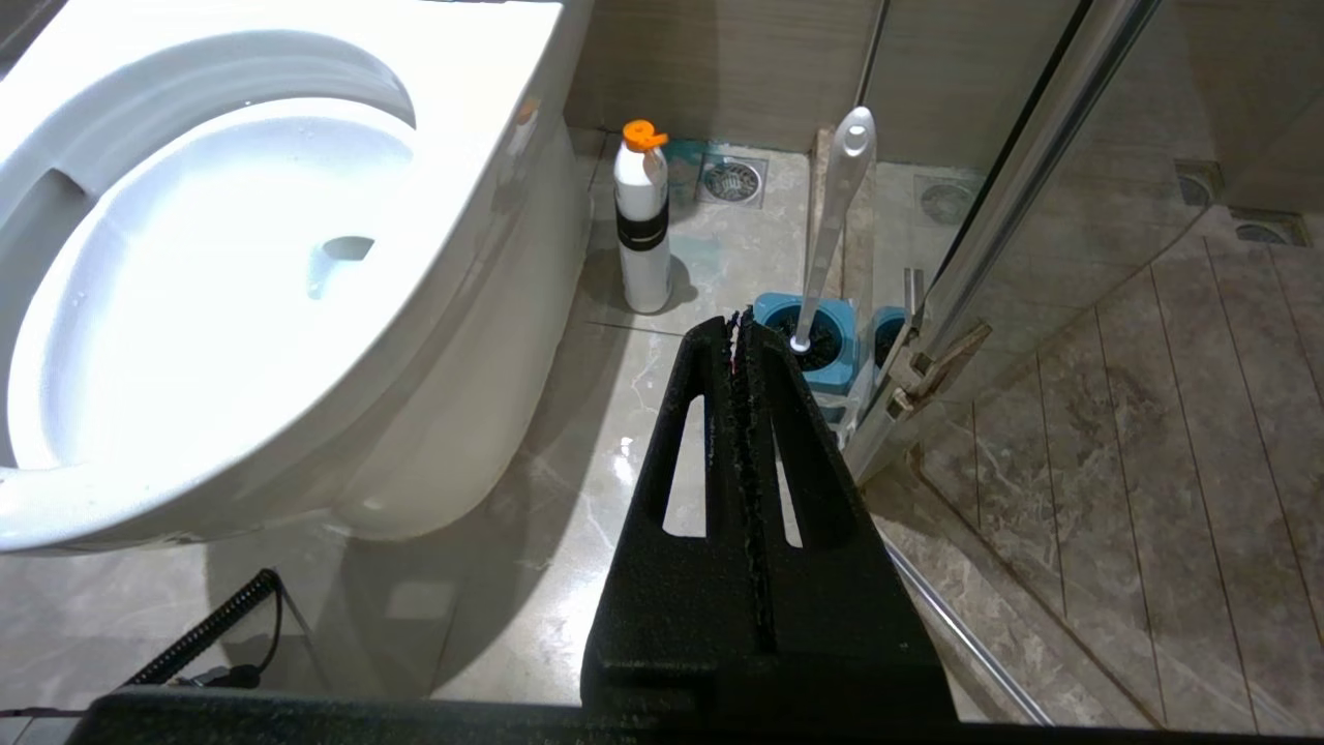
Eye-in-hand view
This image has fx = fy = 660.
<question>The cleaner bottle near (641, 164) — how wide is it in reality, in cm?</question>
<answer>roughly 6 cm</answer>
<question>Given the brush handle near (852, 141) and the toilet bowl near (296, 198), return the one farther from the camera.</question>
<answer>Farther: the toilet bowl</answer>
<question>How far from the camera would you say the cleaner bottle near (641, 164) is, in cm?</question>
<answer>It's roughly 67 cm from the lens.</answer>
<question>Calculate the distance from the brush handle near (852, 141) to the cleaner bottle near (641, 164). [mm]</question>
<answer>roughly 298 mm</answer>
